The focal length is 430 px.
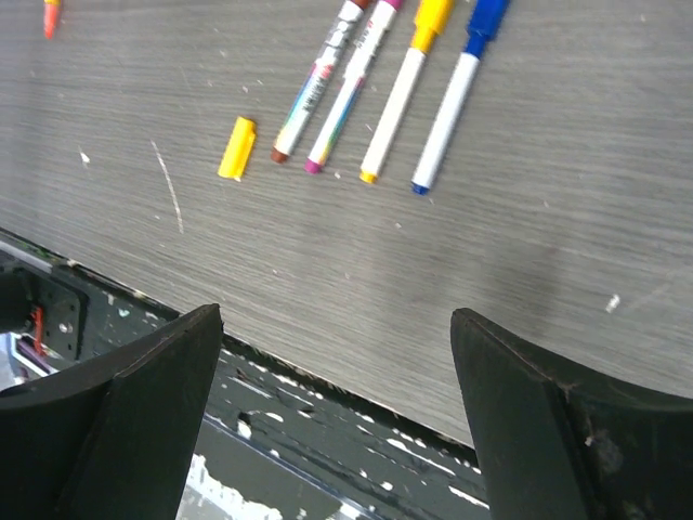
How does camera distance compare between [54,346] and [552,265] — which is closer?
[552,265]

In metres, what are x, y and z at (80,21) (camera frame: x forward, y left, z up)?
(0.372, 0.230, 0.215)

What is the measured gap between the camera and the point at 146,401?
9.3cm

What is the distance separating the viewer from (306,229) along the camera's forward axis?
27.1 cm

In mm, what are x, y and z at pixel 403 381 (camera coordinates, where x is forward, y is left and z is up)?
(246, -36, -68)

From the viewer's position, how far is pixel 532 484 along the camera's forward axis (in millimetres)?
86

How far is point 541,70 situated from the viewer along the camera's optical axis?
0.20 meters

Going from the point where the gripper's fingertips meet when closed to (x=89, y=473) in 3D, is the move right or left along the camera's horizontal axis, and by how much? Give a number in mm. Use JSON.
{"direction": "left", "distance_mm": 41}

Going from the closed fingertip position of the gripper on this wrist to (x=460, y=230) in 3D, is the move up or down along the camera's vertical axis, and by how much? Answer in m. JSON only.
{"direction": "up", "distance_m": 0.036}

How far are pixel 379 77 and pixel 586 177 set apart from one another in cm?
12.0

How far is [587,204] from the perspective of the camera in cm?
19.3

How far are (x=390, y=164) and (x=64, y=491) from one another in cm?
20.8

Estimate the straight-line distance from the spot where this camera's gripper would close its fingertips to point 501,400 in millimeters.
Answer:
64

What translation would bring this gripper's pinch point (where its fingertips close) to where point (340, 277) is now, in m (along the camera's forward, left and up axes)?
(0.112, -0.002, 0.010)

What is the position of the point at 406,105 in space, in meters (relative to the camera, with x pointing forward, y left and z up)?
(0.229, -0.036, 0.086)

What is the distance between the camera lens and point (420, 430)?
0.25 meters

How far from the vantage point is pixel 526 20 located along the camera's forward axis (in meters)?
0.20

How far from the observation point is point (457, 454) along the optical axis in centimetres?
23.5

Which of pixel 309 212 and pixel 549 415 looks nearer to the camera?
pixel 549 415

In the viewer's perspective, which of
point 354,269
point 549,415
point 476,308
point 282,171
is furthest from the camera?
point 282,171

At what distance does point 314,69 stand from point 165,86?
14.5 cm

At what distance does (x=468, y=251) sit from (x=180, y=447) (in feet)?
0.54

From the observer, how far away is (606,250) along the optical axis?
19.1cm

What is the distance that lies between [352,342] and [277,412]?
3.23 inches

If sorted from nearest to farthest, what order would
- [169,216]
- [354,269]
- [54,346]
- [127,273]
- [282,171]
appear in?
[354,269]
[282,171]
[169,216]
[127,273]
[54,346]

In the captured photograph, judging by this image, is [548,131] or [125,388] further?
[548,131]

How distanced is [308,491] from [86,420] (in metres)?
0.25
